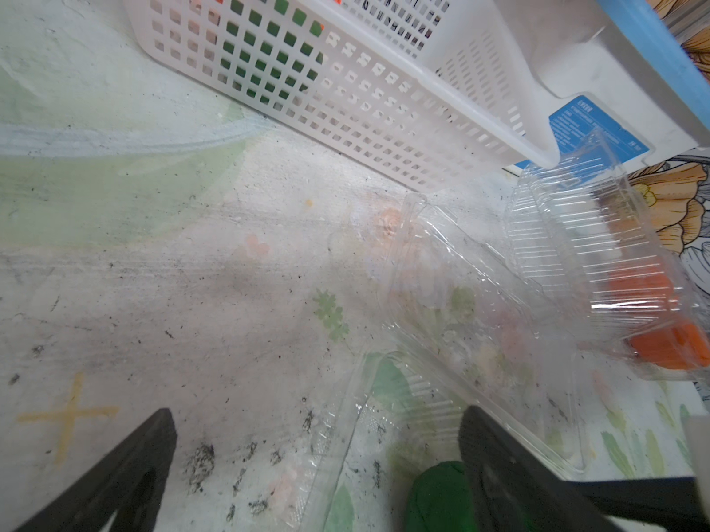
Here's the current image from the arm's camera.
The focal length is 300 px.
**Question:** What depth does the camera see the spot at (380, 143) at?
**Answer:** 24.0cm

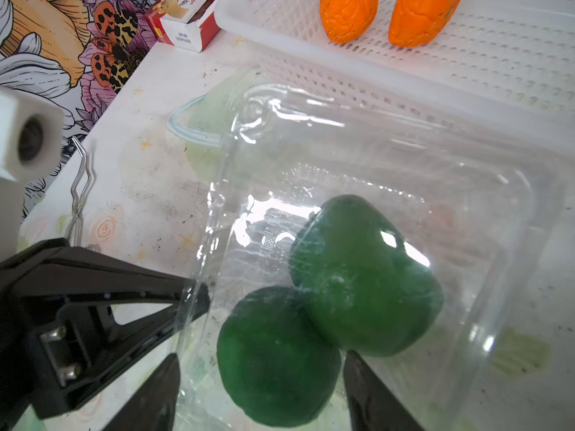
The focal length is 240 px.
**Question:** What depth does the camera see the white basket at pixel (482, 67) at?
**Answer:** 27.2cm

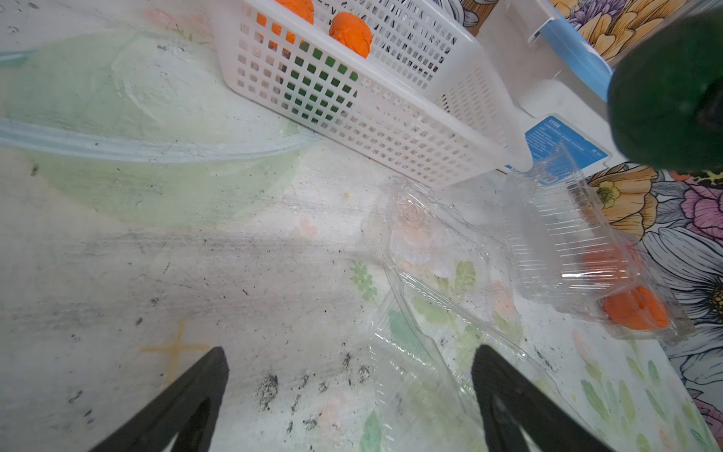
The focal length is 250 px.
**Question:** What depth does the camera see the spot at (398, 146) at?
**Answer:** 26.5cm

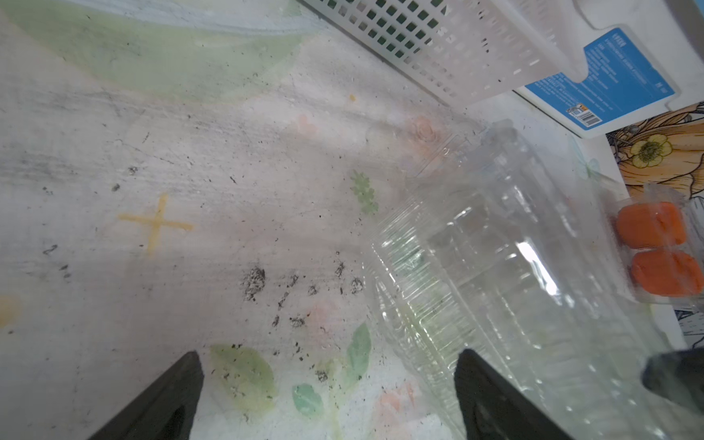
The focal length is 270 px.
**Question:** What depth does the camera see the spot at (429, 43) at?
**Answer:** 23.4cm

